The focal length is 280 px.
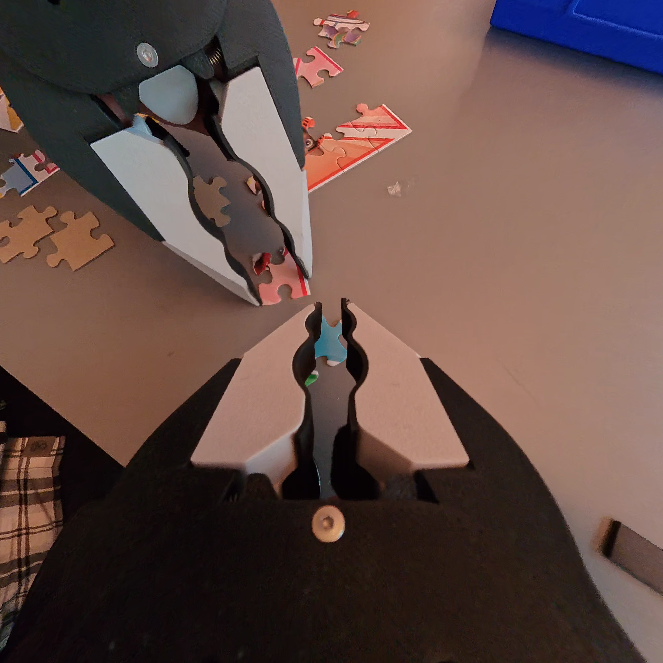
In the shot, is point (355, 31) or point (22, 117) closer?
point (22, 117)

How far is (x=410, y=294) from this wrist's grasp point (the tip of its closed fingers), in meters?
0.059

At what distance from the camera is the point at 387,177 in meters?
0.208

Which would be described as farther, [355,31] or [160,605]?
[355,31]

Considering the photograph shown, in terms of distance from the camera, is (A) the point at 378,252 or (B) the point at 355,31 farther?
(B) the point at 355,31

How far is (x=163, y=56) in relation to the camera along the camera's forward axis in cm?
9.4

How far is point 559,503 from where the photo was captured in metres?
0.144

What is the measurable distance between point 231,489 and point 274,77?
0.145 metres

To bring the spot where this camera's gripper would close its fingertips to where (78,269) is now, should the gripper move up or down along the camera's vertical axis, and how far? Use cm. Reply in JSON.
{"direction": "up", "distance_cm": 2.9}

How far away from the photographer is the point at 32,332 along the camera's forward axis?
0.604 ft

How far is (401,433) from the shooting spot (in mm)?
70

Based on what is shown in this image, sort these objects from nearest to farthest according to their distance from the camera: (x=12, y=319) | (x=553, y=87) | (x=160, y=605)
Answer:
(x=160, y=605)
(x=12, y=319)
(x=553, y=87)

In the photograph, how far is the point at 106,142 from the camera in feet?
0.339

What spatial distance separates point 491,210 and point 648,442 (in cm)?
16.3

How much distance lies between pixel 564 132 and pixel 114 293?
0.350 m

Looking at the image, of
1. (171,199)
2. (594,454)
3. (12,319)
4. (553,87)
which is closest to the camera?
(171,199)

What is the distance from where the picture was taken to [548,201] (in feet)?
0.642

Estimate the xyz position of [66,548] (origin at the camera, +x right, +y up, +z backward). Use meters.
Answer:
(-0.216, -0.176, -0.226)

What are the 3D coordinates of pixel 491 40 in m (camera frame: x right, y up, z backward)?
(0.141, 0.256, -0.244)

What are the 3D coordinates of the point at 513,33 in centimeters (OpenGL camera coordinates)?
(16.1, 26.3, -24.5)

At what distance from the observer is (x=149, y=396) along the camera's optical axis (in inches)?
6.65

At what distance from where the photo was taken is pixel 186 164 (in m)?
0.119

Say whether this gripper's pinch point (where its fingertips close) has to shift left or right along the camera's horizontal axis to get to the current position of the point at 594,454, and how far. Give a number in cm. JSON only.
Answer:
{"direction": "right", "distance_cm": 14.1}

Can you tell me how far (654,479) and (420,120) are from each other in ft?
0.904

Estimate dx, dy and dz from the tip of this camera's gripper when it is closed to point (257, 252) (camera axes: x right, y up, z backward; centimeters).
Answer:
(-5.2, 4.0, -4.2)

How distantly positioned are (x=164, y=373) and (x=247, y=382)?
0.119 m

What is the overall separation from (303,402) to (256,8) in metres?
0.137
